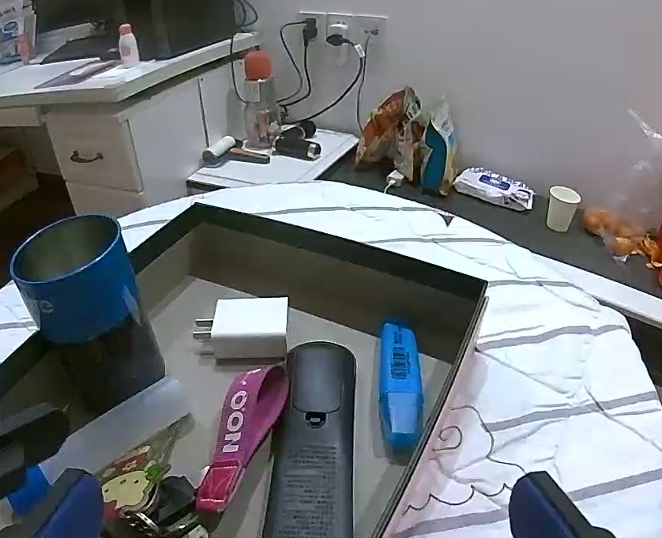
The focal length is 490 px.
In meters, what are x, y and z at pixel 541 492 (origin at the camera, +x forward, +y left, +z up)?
(0.095, -0.049, -0.049)

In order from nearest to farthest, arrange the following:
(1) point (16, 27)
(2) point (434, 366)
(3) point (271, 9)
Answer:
(2) point (434, 366), (3) point (271, 9), (1) point (16, 27)

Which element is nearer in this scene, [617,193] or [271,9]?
[617,193]

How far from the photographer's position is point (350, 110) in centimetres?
130.0

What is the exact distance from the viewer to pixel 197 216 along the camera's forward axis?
1.278 ft

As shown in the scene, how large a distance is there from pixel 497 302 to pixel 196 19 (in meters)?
1.047

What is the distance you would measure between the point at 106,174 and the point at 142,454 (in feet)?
3.187

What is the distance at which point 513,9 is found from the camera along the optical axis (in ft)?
3.142

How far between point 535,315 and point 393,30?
98.2cm

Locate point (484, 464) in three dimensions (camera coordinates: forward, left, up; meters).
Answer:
(0.268, -0.095, -0.116)

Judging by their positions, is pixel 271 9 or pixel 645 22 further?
pixel 271 9

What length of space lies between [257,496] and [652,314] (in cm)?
92.5

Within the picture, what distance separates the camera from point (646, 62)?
867 millimetres

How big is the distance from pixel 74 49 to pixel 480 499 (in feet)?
5.374

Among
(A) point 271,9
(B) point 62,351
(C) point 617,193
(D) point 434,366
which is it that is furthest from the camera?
(A) point 271,9

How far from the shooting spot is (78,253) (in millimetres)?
267

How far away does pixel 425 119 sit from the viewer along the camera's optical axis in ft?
3.635

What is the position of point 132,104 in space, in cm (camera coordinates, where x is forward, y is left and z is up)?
(93.3, 41.2, 36.1)

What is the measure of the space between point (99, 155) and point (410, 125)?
733mm

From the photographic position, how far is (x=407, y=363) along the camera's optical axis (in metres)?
0.290

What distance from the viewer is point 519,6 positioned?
0.947 meters

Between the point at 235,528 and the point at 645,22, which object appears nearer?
the point at 235,528

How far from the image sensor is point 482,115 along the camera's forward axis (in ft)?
3.760
